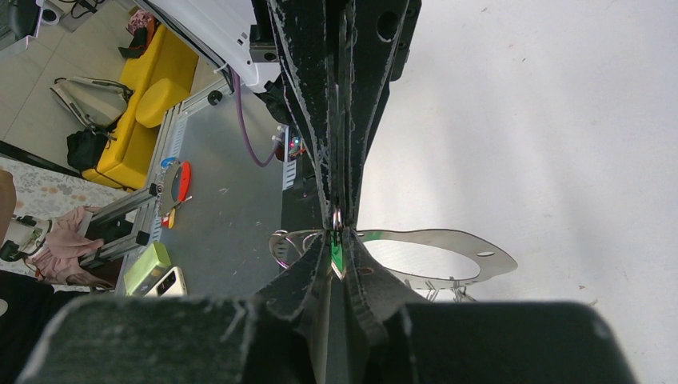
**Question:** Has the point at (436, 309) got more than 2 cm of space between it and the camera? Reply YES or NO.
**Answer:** YES

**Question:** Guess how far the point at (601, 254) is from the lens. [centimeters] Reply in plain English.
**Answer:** Approximately 32.8 cm.

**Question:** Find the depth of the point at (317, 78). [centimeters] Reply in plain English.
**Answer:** About 12.3 cm.

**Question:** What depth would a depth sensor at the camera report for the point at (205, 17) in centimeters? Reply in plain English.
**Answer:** It's roughly 43.7 cm from the lens.

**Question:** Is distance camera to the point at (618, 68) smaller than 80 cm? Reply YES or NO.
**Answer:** YES

